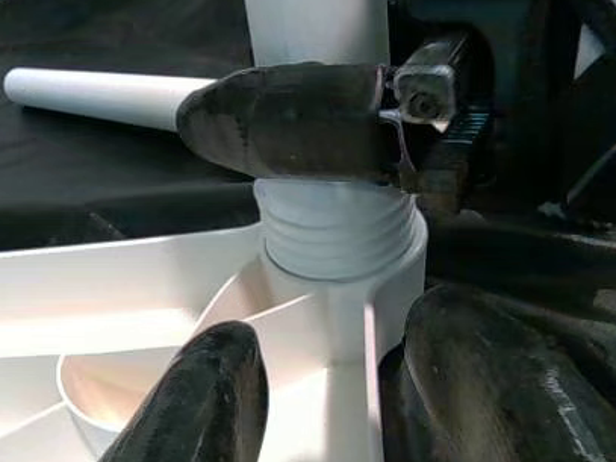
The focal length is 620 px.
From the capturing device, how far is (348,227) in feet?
0.56

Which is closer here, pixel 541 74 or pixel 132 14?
pixel 541 74

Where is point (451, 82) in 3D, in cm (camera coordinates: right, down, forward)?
(2.6, -2.7, 11.5)

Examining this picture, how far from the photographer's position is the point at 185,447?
64mm

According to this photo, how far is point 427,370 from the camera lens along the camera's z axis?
0.302ft

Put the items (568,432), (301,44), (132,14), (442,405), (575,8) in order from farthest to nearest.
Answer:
(132,14), (301,44), (575,8), (442,405), (568,432)

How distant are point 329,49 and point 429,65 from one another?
0.142ft

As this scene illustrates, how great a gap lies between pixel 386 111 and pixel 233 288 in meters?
0.09

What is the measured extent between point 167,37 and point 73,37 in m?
0.09

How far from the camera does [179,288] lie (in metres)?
0.22

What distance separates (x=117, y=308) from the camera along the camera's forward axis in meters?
0.22

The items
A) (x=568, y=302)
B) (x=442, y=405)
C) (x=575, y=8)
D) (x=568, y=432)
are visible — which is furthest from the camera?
(x=568, y=302)

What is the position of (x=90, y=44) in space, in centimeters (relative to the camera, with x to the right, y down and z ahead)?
(-16.8, -14.3, 47.2)

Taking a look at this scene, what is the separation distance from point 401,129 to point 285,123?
26 millimetres

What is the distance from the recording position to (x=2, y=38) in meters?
0.50

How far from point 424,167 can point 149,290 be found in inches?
4.97

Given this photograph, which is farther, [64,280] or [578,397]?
[64,280]

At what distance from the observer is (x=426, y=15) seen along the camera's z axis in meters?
0.13

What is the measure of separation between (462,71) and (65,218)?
215mm

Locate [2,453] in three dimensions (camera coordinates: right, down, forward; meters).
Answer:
(-0.079, 0.058, 0.154)

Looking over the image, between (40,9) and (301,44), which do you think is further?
(40,9)

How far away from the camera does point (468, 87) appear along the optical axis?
0.13m

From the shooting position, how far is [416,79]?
11.7cm
